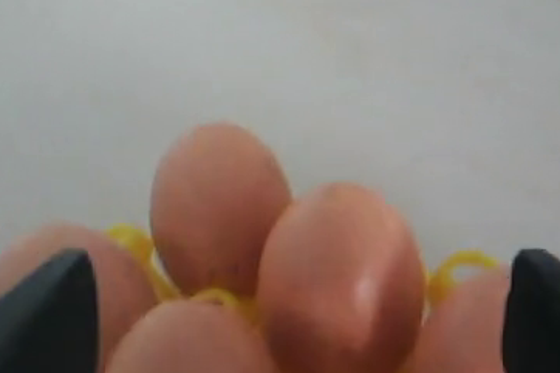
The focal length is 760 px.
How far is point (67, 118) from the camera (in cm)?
37.6
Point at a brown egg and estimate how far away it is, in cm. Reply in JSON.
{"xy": [339, 296], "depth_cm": 17.5}
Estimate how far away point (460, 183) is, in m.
0.292
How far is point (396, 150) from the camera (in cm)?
31.4
